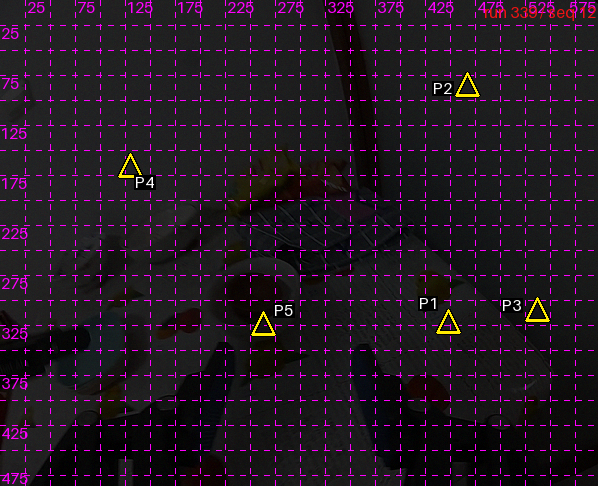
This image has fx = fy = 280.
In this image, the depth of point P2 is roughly 351mm.
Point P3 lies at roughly 347mm from the camera.
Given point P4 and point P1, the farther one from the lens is point P4.
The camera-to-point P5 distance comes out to 299mm.
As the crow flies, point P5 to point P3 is 450mm.
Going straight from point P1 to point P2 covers 373mm.
